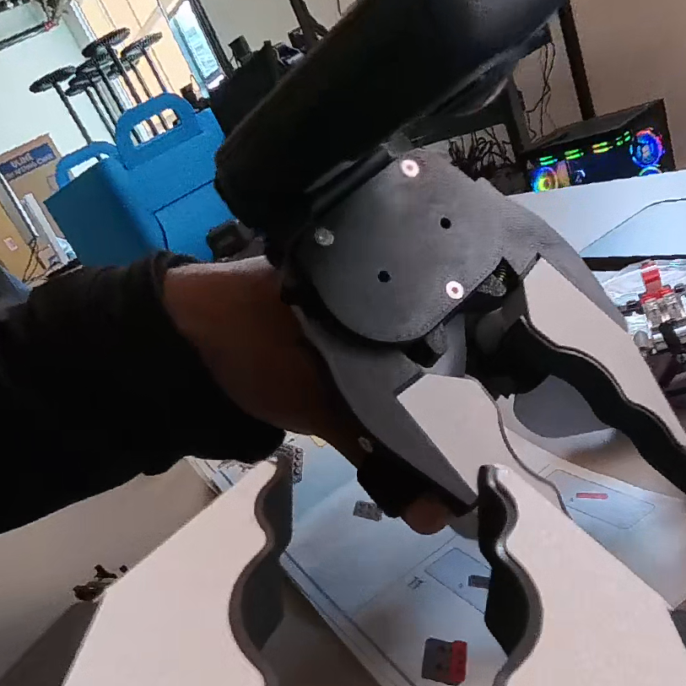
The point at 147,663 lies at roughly 77 millimeters from the camera.
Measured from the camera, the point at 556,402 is 255 millimeters away.
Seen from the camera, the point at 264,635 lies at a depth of 102 millimeters.
